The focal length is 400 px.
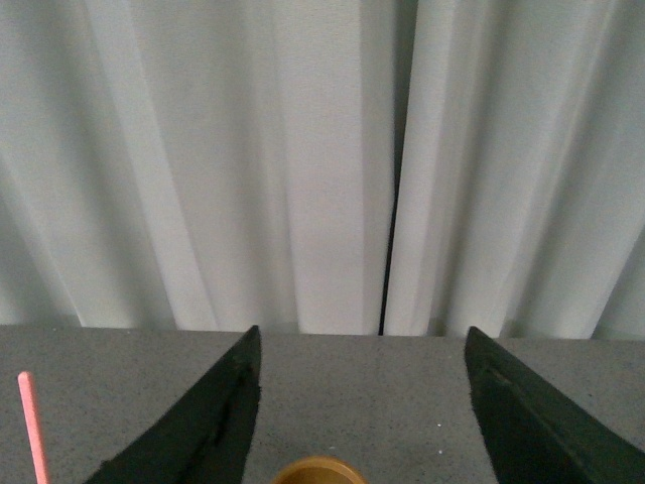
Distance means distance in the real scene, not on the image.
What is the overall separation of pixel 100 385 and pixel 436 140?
51.0 centimetres

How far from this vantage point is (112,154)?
49.6 cm

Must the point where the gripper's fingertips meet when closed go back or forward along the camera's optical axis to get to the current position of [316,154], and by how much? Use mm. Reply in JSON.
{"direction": "forward", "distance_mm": 339}

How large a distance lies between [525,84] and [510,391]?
0.405 m

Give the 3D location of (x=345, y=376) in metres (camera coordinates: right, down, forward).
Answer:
(0.028, 0.169, 0.523)

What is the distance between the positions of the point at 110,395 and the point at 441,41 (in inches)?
21.74

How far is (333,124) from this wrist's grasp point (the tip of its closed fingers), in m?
0.350

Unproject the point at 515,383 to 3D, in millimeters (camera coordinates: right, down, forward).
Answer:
(37, 26, 76)

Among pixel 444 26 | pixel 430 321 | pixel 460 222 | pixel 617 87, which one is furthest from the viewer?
pixel 430 321

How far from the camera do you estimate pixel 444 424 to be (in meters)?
0.461

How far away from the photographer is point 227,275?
0.544 m

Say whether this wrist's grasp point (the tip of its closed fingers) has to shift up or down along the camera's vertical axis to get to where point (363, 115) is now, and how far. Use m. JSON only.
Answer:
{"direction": "up", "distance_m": 0.156}

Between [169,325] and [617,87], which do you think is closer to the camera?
[617,87]

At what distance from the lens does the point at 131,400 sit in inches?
19.57

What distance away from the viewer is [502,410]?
0.080 m

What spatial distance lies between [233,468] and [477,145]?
44.9 cm

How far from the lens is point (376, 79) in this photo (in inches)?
15.57

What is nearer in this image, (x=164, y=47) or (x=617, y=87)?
(x=164, y=47)

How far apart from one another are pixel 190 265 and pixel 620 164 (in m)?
0.524

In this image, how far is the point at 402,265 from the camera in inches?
20.40

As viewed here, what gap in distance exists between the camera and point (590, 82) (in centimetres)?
40.6

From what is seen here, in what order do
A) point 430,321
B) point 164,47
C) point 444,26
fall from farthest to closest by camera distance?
point 430,321 → point 164,47 → point 444,26

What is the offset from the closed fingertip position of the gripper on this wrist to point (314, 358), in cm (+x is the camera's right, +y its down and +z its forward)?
(-2.0, 13.0, 45.1)

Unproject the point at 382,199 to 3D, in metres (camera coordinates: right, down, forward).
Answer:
(0.070, -0.057, 0.478)

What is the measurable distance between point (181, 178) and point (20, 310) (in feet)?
1.305

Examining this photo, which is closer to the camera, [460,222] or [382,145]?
[382,145]

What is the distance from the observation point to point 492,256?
1.666 ft
